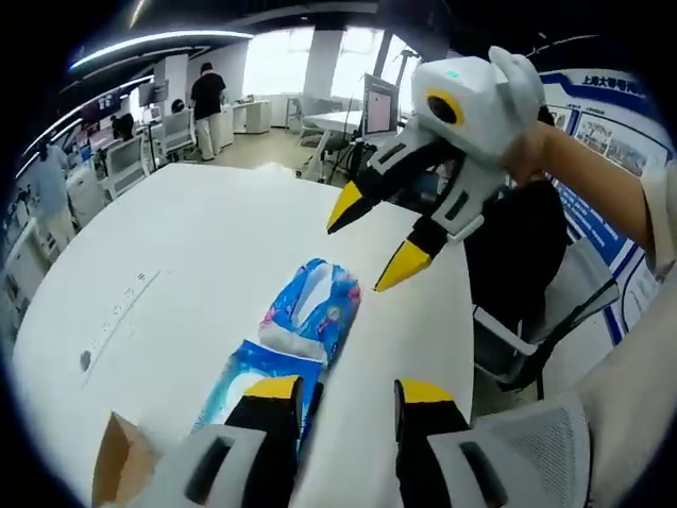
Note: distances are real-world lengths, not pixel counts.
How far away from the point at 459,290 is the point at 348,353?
0.840 ft

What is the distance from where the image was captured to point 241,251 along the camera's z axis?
38.7 centimetres

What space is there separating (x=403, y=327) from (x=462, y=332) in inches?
4.36

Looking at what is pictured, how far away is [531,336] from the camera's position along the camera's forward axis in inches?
19.40

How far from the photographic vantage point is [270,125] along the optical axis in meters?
3.96

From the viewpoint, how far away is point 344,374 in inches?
9.82

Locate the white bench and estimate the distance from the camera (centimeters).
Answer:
(169, 275), 32.0 centimeters

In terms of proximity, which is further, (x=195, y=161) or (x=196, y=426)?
(x=195, y=161)

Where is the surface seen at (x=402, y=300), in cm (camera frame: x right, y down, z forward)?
(10.4, 7.5, 35.0)

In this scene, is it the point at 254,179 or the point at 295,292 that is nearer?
the point at 295,292

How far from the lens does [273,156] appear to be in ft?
9.43

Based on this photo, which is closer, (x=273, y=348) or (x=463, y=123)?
(x=463, y=123)

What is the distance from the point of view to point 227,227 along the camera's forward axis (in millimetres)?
433

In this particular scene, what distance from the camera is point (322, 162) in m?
2.41

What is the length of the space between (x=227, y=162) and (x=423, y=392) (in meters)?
3.36

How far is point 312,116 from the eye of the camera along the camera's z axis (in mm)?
1790

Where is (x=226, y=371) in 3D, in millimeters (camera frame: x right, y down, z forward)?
(-125, 125, 199)

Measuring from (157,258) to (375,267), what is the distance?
17.21 inches
